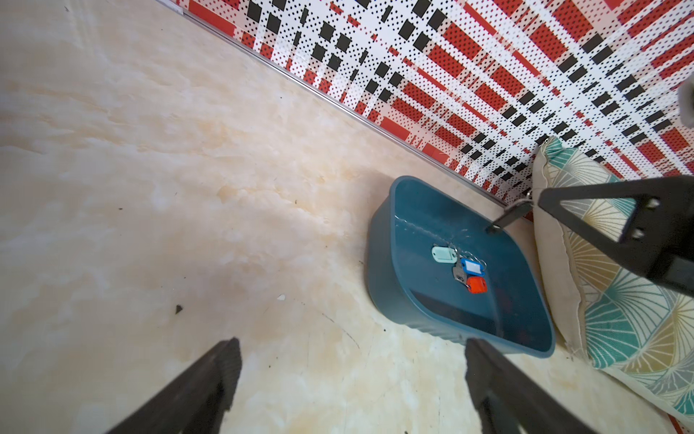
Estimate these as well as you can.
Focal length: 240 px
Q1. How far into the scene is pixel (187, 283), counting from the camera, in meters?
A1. Roughly 0.190 m.

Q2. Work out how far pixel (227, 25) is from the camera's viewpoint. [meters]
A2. About 0.397 m.

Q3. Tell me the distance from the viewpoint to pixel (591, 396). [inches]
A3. Somewhere near 15.0 in.

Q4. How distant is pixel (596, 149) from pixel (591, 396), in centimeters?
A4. Somewhere around 45.0 cm.

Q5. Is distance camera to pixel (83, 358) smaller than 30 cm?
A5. yes

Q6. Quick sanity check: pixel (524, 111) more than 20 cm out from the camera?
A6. yes

